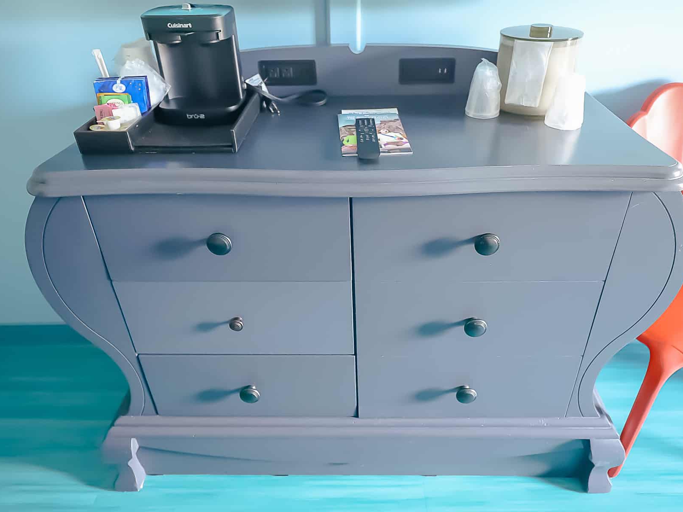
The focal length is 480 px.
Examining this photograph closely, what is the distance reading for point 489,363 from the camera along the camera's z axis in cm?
104

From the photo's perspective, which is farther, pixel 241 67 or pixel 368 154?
pixel 241 67

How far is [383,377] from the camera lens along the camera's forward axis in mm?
1072

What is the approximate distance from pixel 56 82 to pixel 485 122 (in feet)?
3.72

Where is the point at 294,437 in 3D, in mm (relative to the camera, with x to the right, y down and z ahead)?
(-110, 432, 1146)

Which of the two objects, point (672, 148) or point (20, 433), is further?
point (20, 433)

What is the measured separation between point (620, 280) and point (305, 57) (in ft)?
2.87

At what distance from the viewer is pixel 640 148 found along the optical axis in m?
0.86

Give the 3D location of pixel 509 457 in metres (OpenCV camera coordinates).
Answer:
(0.42, 0.51, 1.20)

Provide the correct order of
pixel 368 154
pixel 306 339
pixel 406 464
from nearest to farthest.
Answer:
pixel 368 154 → pixel 306 339 → pixel 406 464

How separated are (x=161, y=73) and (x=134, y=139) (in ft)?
0.70

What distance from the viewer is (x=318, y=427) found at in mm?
1139

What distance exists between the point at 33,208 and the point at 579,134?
1.04 metres

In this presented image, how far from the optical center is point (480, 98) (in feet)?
3.41

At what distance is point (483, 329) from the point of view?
3.10 feet

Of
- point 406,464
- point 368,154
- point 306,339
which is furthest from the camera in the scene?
point 406,464

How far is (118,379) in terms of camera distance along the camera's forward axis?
5.22 feet

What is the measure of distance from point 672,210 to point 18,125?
5.31 ft

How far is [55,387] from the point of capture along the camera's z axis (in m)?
1.56

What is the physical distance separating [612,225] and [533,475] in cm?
73

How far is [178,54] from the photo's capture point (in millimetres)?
1022

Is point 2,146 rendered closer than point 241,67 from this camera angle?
No

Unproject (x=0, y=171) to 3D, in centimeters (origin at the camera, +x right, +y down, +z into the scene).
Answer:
(-101, -25, 146)
